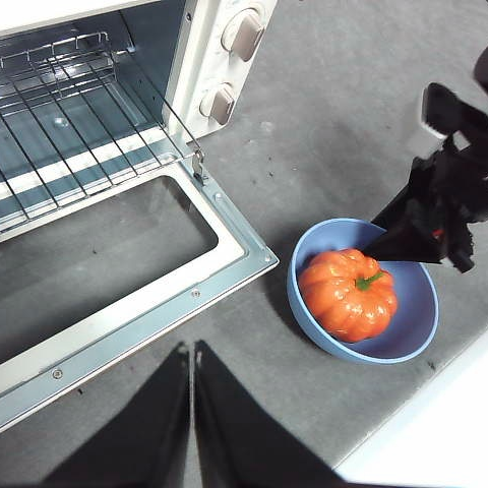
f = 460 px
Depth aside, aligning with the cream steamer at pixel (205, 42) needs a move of 0.9 centimeters to the right and 9.3 centimeters up.
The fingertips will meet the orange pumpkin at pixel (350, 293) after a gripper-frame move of 13.4 centimeters to the right, 10.7 centimeters down and 25.2 centimeters forward.
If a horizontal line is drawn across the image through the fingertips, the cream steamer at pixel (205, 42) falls above it.
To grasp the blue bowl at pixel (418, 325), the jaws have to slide right.
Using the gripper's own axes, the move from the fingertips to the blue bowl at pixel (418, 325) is 19.5 centimeters to the right, 13.6 centimeters down and 24.8 centimeters forward.
